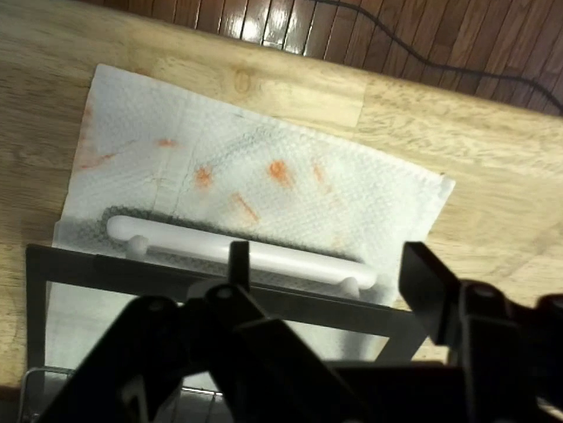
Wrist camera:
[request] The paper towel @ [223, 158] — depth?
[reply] Approx. 30.3 cm
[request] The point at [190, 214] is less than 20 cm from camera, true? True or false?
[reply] False
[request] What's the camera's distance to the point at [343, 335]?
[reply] Approx. 37.1 cm
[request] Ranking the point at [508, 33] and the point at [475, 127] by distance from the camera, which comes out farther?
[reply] The point at [508, 33]
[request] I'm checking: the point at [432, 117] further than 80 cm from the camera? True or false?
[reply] False
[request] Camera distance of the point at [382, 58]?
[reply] Approx. 118.5 cm
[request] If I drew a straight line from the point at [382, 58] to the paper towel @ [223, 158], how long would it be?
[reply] Approx. 100.7 cm
